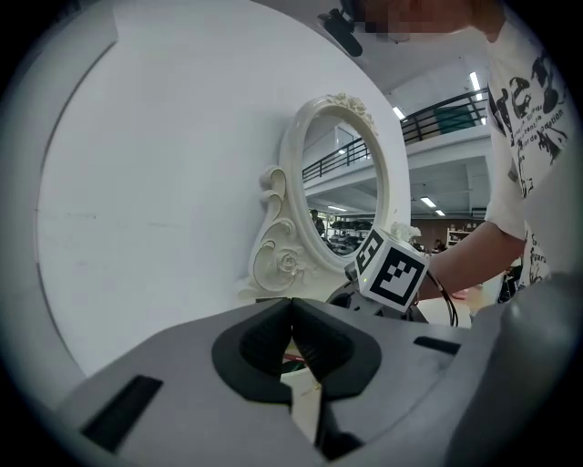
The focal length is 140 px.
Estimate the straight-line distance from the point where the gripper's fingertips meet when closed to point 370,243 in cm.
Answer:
12.9

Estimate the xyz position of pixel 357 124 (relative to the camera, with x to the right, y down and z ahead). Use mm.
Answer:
(300, -484, 493)

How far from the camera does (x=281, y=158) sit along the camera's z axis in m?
0.339

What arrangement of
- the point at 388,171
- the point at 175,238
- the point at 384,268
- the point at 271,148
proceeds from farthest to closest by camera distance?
the point at 388,171, the point at 271,148, the point at 175,238, the point at 384,268

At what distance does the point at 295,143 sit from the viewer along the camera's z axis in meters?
0.333

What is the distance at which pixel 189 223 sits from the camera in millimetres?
296

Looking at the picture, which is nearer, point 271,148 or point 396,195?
point 271,148

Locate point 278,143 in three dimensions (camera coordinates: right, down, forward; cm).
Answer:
(-3.8, -26.6, 37.4)

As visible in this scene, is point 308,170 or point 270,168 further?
point 308,170

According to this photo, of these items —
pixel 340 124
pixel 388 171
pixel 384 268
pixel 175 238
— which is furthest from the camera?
pixel 388 171

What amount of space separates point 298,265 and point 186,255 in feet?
0.966

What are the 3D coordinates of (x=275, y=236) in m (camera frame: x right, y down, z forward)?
(-0.038, 0.012, 0.338)

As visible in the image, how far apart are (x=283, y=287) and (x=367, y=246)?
0.810ft

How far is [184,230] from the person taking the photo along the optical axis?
0.957ft

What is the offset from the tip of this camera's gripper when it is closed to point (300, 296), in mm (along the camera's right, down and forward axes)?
(19, 137, 271)

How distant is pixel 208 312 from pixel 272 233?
0.943 ft

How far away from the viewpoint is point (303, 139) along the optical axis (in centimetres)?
34.1

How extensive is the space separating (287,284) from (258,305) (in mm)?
275

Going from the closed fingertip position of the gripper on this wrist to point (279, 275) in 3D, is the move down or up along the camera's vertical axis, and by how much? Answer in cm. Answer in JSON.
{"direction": "down", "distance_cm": 5.7}

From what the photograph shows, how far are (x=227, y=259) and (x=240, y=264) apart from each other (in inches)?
1.44

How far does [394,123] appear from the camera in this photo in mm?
726

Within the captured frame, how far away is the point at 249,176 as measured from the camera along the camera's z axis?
0.349m

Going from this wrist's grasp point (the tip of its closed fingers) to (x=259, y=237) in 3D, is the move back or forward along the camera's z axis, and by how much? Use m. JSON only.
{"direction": "forward", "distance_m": 0.221}

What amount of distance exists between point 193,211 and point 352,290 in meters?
0.385

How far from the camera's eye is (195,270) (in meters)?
0.305

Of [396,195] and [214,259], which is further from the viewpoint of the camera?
[396,195]

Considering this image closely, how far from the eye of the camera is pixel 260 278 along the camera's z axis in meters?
0.321
